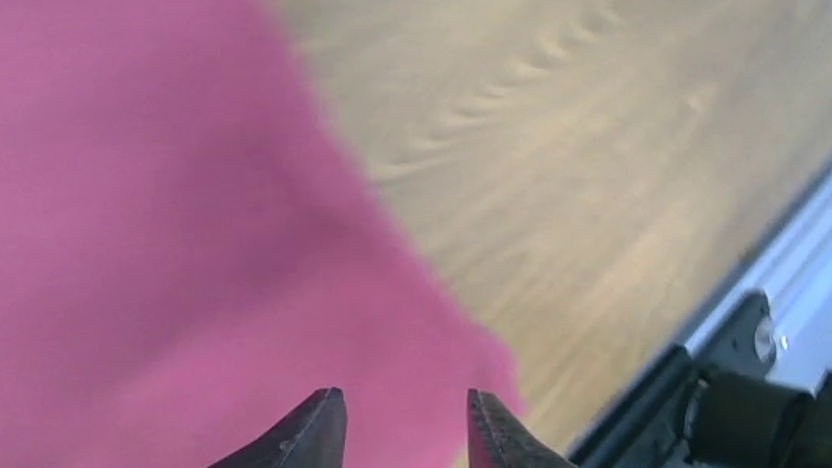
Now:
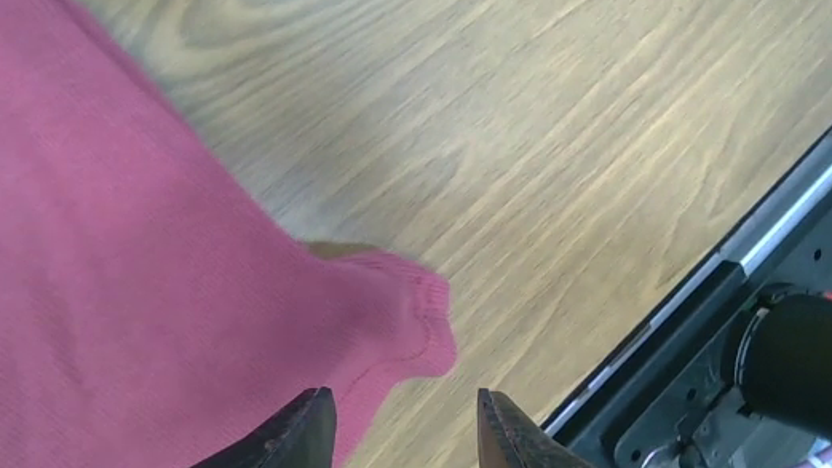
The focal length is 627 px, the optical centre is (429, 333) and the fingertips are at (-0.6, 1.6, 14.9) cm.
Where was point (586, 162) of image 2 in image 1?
[600, 265]
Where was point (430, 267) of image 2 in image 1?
[502, 331]
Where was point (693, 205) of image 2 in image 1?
[661, 302]
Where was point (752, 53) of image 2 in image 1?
[700, 199]
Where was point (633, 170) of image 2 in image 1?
[627, 273]
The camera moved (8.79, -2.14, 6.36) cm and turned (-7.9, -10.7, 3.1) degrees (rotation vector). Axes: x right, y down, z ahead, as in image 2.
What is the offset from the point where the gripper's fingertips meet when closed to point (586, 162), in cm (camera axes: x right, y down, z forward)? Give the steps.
In image 1: (600, 265)
Lens distortion: small
Corrected for the turn = (600, 265) rotated by (7.9, 10.7, -3.1) degrees = (734, 153)
Parallax in x = 734 - 586 = 148 px
Pixels from centre = 734 - 429 = 305 px
Depth = (focal length * move right - pixels from centre * move ahead) / parallax = (627 * 8.79 - 305 * 6.36) / 148 = (5511.33 - 1939.8) / 148 = 3571.53 / 148 = 24.1 cm
Right of the camera = (x - centre x) * depth / focal length = (586 - 429) * 24.1 / 627 = 6.0 cm
Down from the camera = (y - centre y) * depth / focal length = (162 - 333) * 24.1 / 627 = -6.6 cm
From the fingertips = (right, down, depth) - fingertips = (6.0, -6.6, 24.1) - (-0.6, 1.6, 14.9) = (6.6, -8.2, 9.2) cm
Between the fingers? no
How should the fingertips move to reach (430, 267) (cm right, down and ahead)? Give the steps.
In image 1: (502, 331)
Lens distortion: small
Corrected for the turn = (502, 331) rotated by (7.9, 10.7, -3.1) degrees = (624, 234)
Parallax in x = 624 - 430 = 194 px
Pixels from centre = 624 - 429 = 195 px
Depth = (focal length * move right - pixels from centre * move ahead) / parallax = (627 * 8.79 - 195 * 6.36) / 194 = (5511.33 - 1240.2) / 194 = 4271.13 / 194 = 22.0 cm
Right of the camera = (x - centre x) * depth / focal length = (430 - 429) * 22.0 / 627 = 0.0 cm
Down from the camera = (y - centre y) * depth / focal length = (267 - 333) * 22.0 / 627 = -2.3 cm
From the fingertips = (right, down, depth) - fingertips = (0.0, -2.3, 22.0) - (-0.6, 1.6, 14.9) = (0.6, -3.9, 7.1) cm
Between the fingers? no
